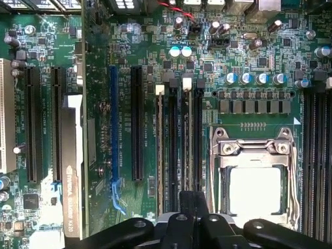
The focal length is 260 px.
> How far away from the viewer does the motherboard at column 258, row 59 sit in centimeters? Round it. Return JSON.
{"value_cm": 21}
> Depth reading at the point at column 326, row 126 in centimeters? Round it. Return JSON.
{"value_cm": 21}
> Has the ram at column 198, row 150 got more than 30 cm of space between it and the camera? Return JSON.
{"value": false}
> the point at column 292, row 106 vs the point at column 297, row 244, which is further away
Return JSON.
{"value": "point at column 292, row 106"}
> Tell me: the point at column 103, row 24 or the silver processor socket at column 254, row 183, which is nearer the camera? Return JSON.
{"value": "point at column 103, row 24"}
